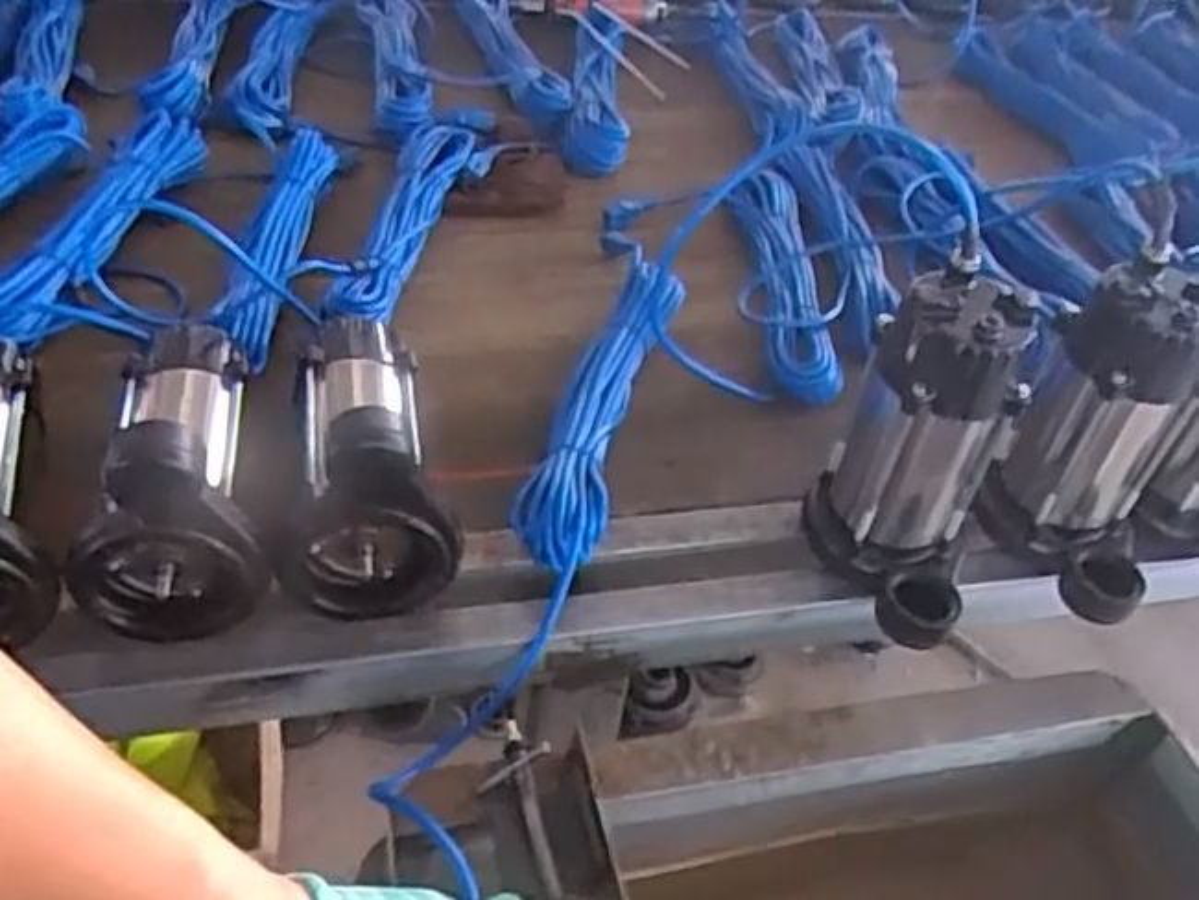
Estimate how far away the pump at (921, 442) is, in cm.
79.2
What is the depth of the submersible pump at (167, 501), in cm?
77.9
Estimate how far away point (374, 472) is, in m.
0.756
